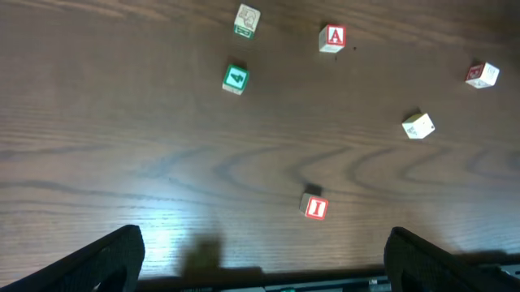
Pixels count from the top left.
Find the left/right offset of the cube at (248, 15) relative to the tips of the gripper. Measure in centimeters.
left: 1.9 cm

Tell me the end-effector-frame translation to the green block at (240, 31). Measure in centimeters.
left: 3.1 cm, up: 5.4 cm, forward: 34.5 cm

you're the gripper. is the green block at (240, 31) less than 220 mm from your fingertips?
no

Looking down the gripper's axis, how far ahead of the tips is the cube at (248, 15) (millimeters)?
338 mm

